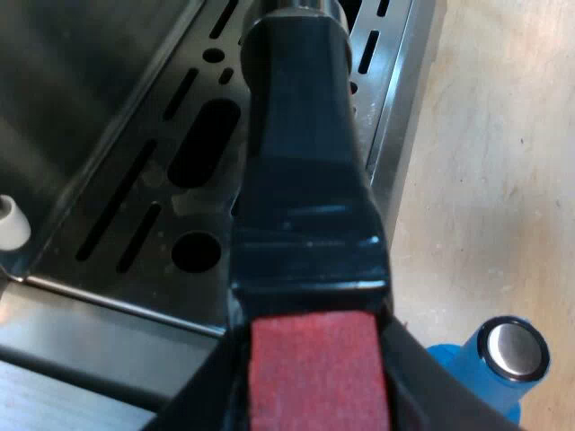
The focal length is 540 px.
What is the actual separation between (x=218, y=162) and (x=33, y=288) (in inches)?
3.50

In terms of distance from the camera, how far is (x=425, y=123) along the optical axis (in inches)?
13.24

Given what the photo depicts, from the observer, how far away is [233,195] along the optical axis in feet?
0.744

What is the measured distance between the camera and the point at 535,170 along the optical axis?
12.55 inches

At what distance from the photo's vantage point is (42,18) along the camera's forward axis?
18.2 centimetres

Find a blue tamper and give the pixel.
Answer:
[499,359]

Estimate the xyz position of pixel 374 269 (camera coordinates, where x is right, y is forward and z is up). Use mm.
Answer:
(12, 84, -6)

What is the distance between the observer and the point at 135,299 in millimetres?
197

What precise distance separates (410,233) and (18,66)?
194 mm

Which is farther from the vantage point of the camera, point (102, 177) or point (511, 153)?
point (511, 153)

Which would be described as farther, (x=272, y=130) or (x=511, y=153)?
(x=511, y=153)

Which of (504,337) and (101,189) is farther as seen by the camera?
(101,189)

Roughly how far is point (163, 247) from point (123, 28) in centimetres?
9.9

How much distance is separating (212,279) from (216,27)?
0.154 meters

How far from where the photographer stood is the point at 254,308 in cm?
8.4

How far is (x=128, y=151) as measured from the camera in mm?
238

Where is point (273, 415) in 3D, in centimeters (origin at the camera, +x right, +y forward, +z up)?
(-0.3, 7.7, -2.6)

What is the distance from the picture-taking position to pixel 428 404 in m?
0.077
